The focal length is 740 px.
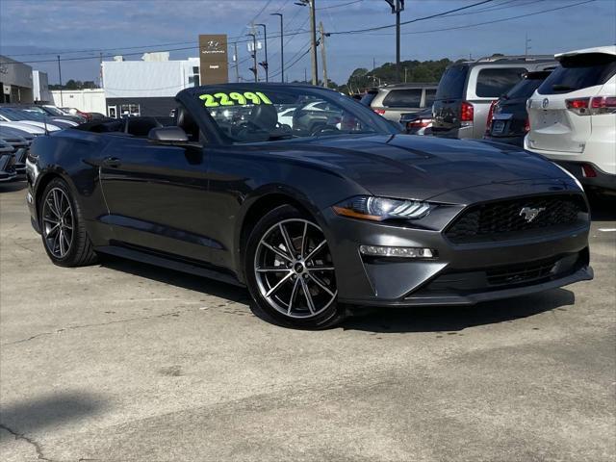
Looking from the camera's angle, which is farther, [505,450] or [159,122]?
[159,122]

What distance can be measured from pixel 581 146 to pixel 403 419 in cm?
499

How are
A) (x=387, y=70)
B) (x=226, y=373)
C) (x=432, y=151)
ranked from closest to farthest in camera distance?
(x=226, y=373), (x=432, y=151), (x=387, y=70)

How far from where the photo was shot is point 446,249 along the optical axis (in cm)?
377

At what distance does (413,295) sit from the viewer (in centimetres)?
384

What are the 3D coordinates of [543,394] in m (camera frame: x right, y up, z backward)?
(1.07, -0.74, -3.34)

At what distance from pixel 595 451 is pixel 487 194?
1.50 meters

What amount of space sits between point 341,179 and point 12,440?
204cm

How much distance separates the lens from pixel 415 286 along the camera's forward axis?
3.80m

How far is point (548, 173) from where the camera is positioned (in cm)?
438

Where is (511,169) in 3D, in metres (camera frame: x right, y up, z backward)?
(1.17, 0.35, -4.25)

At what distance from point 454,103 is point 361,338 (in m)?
7.93

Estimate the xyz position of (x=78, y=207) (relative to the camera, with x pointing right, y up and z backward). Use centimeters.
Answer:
(-186, 19, -597)

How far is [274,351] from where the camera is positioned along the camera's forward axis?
4004mm

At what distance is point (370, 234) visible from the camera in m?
3.83

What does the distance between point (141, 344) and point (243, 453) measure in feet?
5.12

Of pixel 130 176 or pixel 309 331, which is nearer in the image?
pixel 309 331

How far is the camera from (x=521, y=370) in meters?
3.63

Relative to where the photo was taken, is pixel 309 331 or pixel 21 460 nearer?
pixel 21 460

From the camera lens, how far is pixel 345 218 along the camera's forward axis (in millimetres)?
3910

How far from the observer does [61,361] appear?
3.99 metres

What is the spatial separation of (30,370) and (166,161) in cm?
177

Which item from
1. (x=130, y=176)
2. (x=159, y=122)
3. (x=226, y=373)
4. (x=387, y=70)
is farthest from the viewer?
(x=387, y=70)
